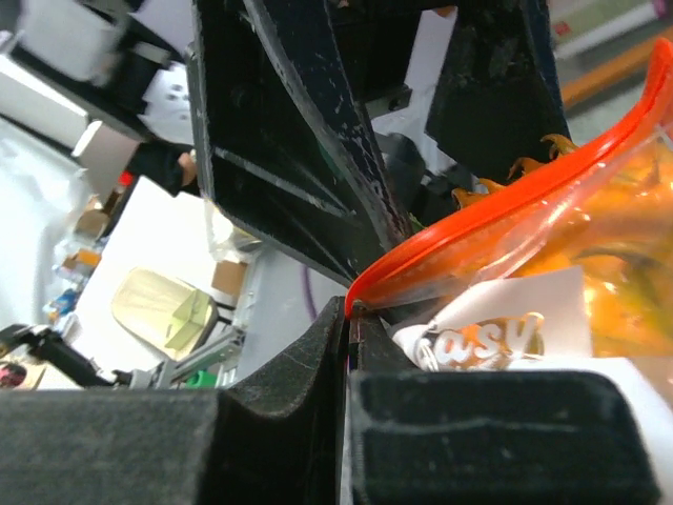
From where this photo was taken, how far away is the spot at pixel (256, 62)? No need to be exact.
12 centimeters
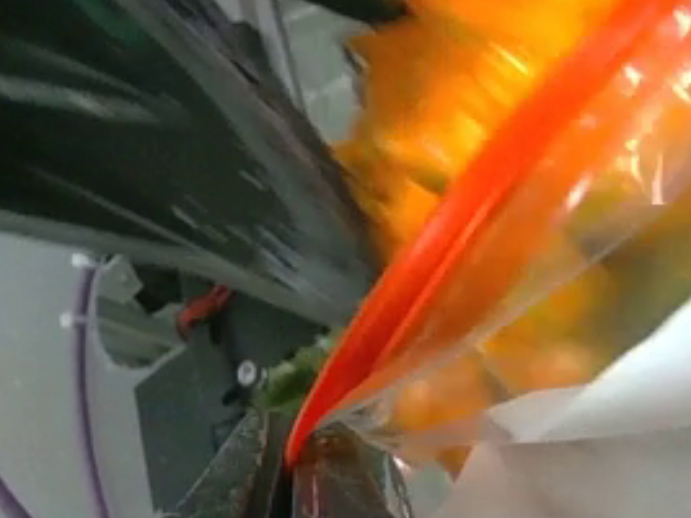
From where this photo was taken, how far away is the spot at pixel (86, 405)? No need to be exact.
55 centimeters
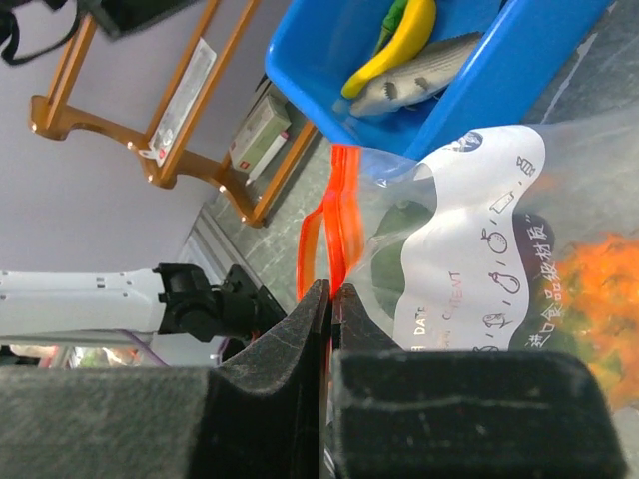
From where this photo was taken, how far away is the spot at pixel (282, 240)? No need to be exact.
64 centimeters
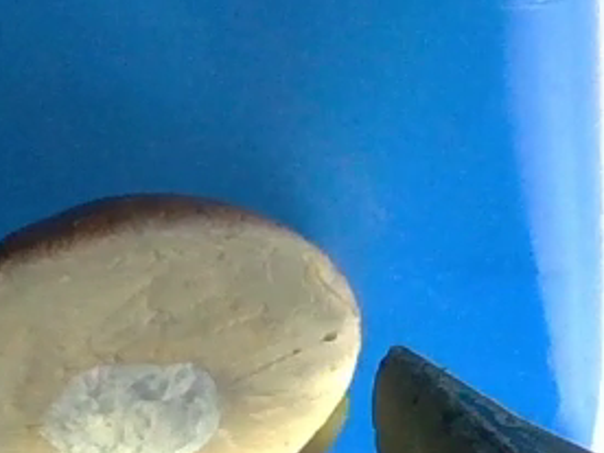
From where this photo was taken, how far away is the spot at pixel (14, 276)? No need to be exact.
13 centimeters
